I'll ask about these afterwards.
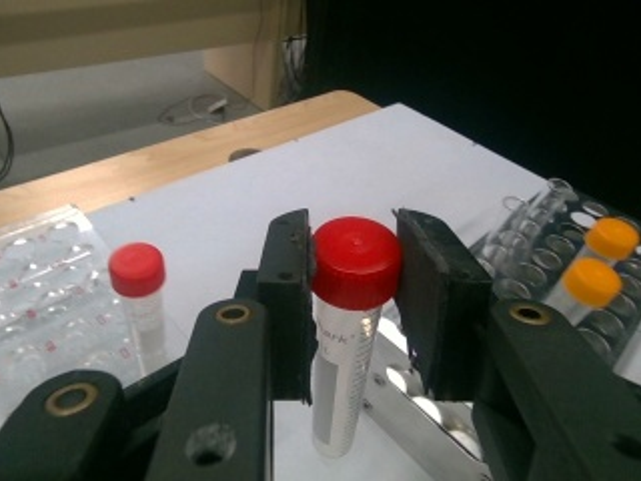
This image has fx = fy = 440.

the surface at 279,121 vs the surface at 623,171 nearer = the surface at 279,121
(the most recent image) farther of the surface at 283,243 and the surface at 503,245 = the surface at 503,245
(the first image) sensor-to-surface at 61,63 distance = 51 in
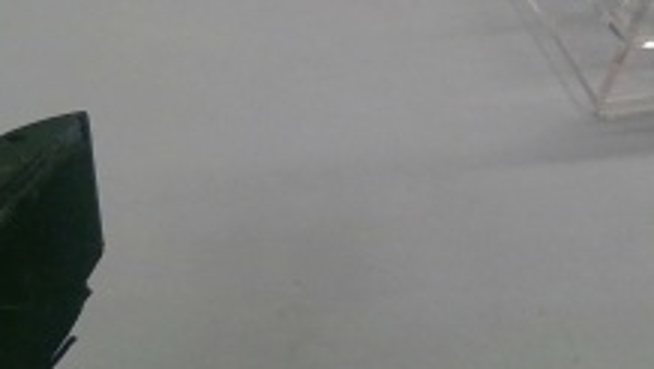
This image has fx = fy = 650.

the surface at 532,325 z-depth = 7 in
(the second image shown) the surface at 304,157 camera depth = 8 in
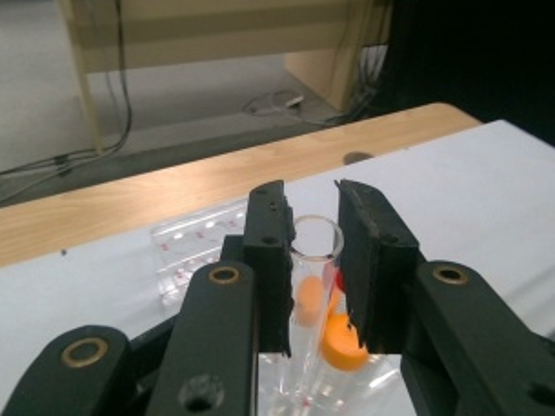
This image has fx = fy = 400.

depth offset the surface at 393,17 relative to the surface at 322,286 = 50 in
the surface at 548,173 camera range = 19 in
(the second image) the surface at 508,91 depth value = 9 in
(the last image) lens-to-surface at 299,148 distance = 20 in
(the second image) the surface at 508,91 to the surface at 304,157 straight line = 3 in
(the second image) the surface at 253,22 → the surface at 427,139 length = 3 in
